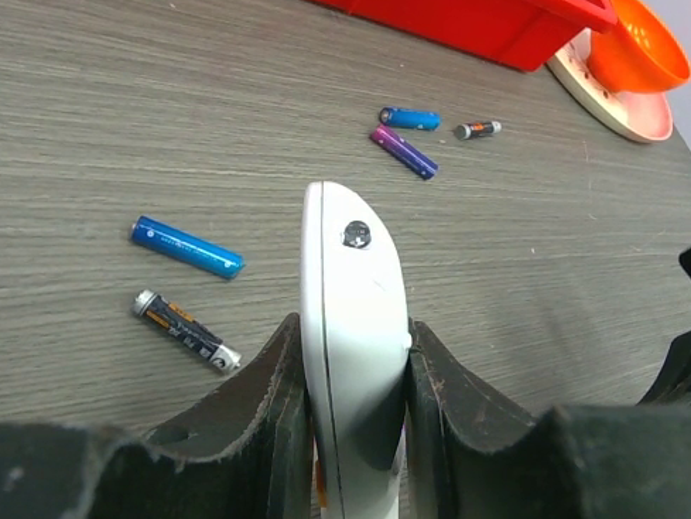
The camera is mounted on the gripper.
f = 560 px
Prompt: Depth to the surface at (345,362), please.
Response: 10.0 cm

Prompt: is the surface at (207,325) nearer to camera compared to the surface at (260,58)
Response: yes

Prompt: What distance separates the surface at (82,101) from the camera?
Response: 23.4 cm

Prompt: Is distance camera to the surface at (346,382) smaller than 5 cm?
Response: no

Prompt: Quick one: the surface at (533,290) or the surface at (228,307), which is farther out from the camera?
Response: the surface at (533,290)

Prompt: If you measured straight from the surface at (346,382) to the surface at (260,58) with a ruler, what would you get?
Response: 24.5 cm

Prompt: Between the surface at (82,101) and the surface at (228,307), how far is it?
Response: 10.6 cm

